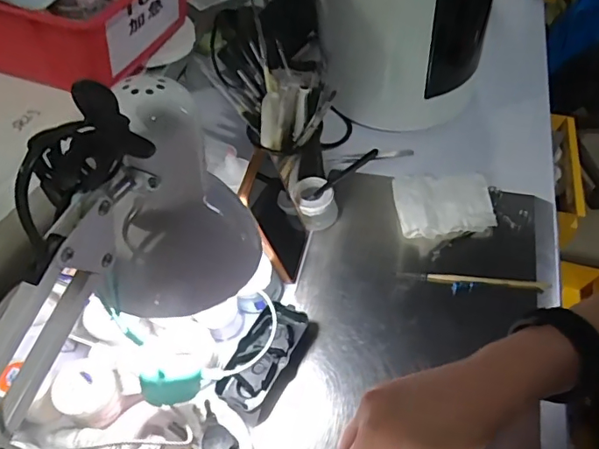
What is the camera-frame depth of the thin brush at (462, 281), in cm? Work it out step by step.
Opposite edges: (397, 276), (546, 287)
Real span parallel to the image plane ≈ 16.8 cm
Span in the image = sqrt((546 - 397)^2 + (287 - 276)^2) = 149 px
Focal length ≈ 510 px
Distance from the camera = focal length * real span / span in the image = 510 * 16.8 / 149 = 57.5 cm
